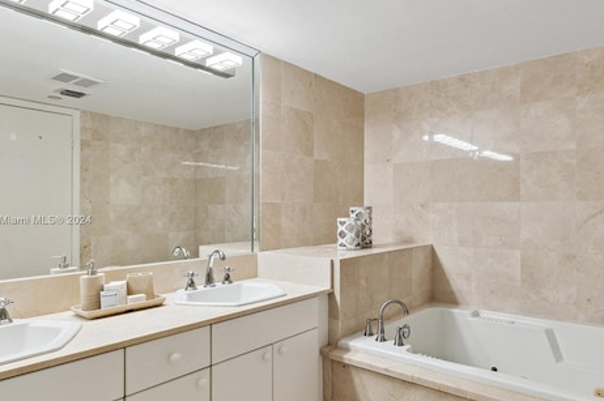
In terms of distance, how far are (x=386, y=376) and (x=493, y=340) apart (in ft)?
3.42

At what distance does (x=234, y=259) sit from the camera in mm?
2524

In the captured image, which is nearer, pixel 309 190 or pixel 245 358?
pixel 245 358

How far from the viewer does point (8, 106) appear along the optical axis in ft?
5.91

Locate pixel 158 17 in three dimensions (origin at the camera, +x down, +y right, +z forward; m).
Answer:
(-0.96, -0.74, 2.25)

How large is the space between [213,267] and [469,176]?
1914 millimetres

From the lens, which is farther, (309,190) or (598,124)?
(309,190)

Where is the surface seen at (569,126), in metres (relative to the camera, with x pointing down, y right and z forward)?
(-0.48, 1.73, 2.42)

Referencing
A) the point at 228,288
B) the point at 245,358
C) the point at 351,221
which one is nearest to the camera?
the point at 245,358

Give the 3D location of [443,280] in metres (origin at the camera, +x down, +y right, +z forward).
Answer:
(0.62, 1.11, 2.96)

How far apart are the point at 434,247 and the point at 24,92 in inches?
104

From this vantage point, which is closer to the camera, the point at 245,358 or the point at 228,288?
the point at 245,358

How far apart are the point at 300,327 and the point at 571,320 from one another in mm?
1794

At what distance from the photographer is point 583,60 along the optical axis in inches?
94.1

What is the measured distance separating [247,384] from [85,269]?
3.08 ft

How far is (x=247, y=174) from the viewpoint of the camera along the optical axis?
270 cm

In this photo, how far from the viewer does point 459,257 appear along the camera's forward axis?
2880 mm

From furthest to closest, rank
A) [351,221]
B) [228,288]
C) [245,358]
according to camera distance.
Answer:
[351,221] → [228,288] → [245,358]

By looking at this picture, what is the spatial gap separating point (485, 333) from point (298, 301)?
1.41 m

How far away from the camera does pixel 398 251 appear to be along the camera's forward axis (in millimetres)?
2643

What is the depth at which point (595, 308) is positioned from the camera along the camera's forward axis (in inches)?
90.3

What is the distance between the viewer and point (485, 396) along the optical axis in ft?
5.26

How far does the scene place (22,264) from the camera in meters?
1.80
